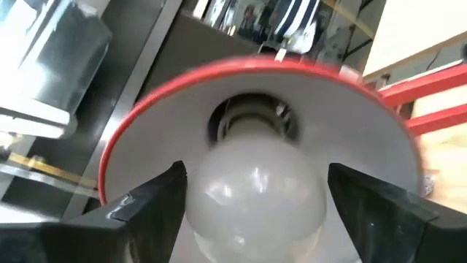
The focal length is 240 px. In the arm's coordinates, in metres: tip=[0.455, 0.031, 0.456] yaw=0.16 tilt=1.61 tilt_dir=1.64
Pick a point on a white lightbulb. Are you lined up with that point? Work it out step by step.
White lightbulb: pixel (255, 193)
Where the gripper would land, going straight down: (260, 172)
Offset right in the image ≈ -0.003 m
Offset up in the image ≈ -0.015 m
Image right, in the arm's axes = (cos(yaw), sin(yaw)) = (cos(0.16), sin(0.16)) = (0.987, 0.159)
Image up, in the arm's axes = (-sin(yaw), cos(yaw)) = (-0.159, 0.987)
Move = offset right × image right + offset up × image up = -0.003 × (0.987, 0.159) + (-0.015) × (-0.159, 0.987) = (-0.001, -0.015) m
New position = tip + move = (0.455, 0.031) + (-0.001, -0.015) = (0.454, 0.016) m
Distance to move = √((-0.001)² + (-0.015)²) = 0.015 m
Lined up (within 0.02 m)? 0.015 < 0.02, so yes
